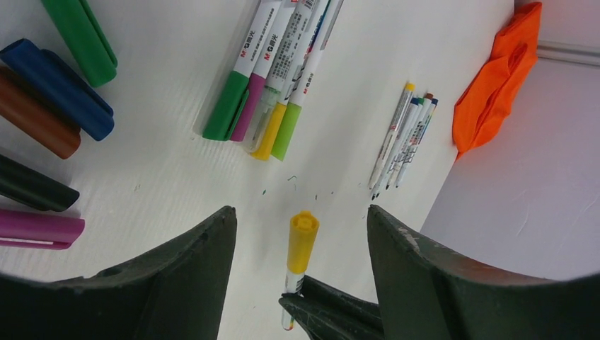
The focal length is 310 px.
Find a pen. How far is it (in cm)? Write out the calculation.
Location: (407, 93)
Opposite edges: (370, 188), (411, 83)
Size in the image = sqrt((411 - 370)**2 + (188 - 83)**2) = 113 px
Real size ~ 13.0 cm
Distance from the camera = focal length * real size / size in the image = 310 * 13.0 / 113 = 35.7 cm
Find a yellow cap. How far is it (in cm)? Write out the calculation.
Location: (303, 222)
Opposite edges: (288, 241), (313, 243)
Size in the image = sqrt((313 - 288)**2 + (243 - 241)**2) = 25 px
Real size ~ 1.1 cm
Distance from the camera = focal length * real size / size in the image = 310 * 1.1 / 25 = 13.6 cm
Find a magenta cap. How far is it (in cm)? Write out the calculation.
Location: (30, 230)
Opposite edges: (38, 247), (42, 214)
Size in the image = sqrt((42 - 38)**2 + (247 - 214)**2) = 33 px
Real size ~ 1.4 cm
Distance from the camera = focal length * real size / size in the image = 310 * 1.4 / 33 = 13.2 cm
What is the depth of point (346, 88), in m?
0.262
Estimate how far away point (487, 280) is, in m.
0.057
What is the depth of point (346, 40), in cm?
23.7
